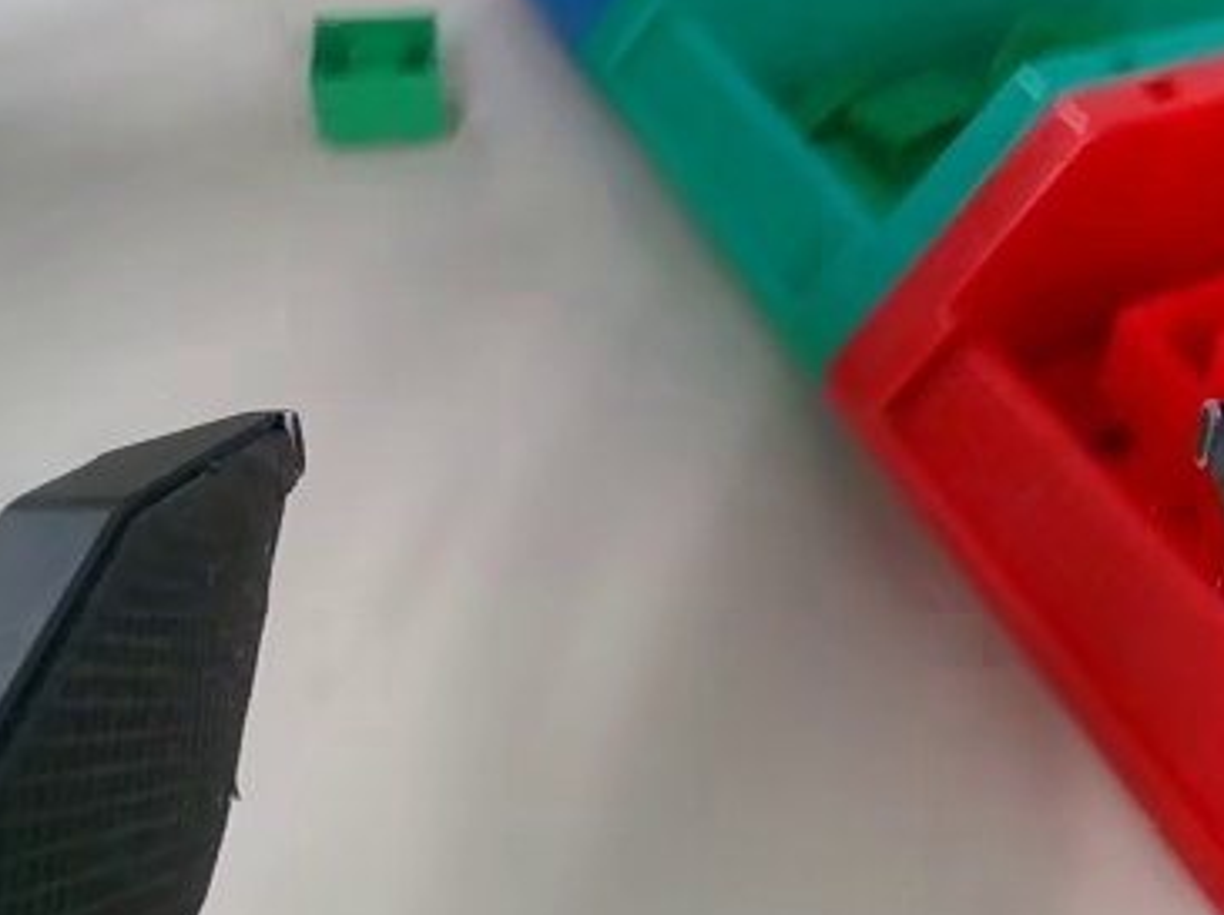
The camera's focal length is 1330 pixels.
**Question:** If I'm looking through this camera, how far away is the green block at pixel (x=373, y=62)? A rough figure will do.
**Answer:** It's roughly 33cm from the lens.

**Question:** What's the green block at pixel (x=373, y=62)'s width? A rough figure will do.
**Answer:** I'd estimate 3cm.

